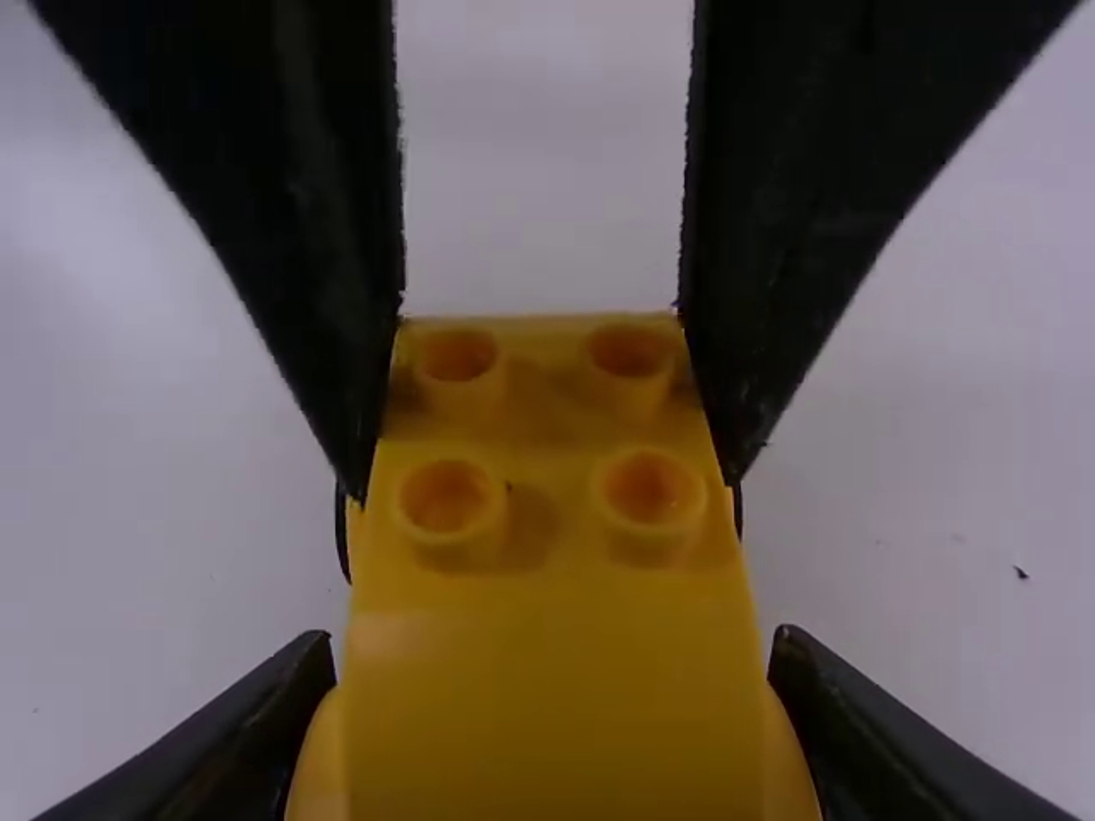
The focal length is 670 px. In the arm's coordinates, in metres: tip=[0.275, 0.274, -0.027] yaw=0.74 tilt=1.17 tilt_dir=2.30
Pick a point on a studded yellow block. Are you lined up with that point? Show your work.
Studded yellow block: at (553, 662)
Where the gripper would land if lowered straight down: (554, 664)
Gap right in the image ~ -0.001 m
Gap up in the image ~ -0.014 m
Image right, in the arm's axes = (cos(yaw), sin(yaw)) = (cos(0.74), sin(0.74)) = (0.738, 0.674)
Image up, in the arm's axes = (-sin(yaw), cos(yaw)) = (-0.674, 0.738)
Move = gap right * image right + gap up * image up = -0.001 * (0.738, 0.674) + (-0.014) * (-0.674, 0.738) = (0.009, -0.011) m
Goal = tip + move = (0.275, 0.274) + (0.009, -0.011) = (0.284, 0.263) m
Distance to move = sqrt(0.009**2 + (-0.011)**2) = 0.014 m
Lined up (within 0.02 m)? 0.014 < 0.02, so yes
